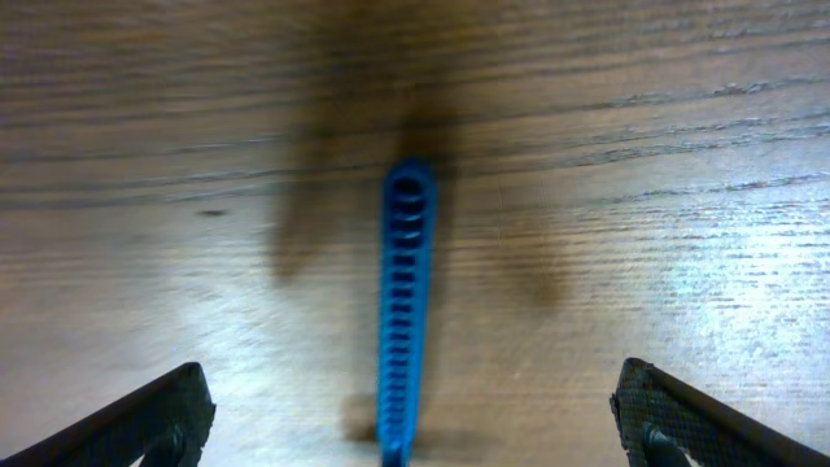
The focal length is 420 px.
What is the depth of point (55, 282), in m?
0.114
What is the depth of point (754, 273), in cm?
10.0
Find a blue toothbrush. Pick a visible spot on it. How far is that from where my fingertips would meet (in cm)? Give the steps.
Where the fingertips would meet: pixel (411, 383), depth ~ 9.5 cm
Blue toothbrush: pixel (410, 193), depth ~ 8.6 cm
Forward = object depth - fingertip depth = 8.6 - 9.5 = -0.9 cm
Right of the fingertips ~ 0.0 cm
Down from the fingertips ~ -4.2 cm
Total distance = sqrt(forward**2 + right**2 + down**2) = sqrt((-0.9)**2 + 0.0**2 + (-4.2)**2) = 4.3 cm
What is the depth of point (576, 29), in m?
0.078
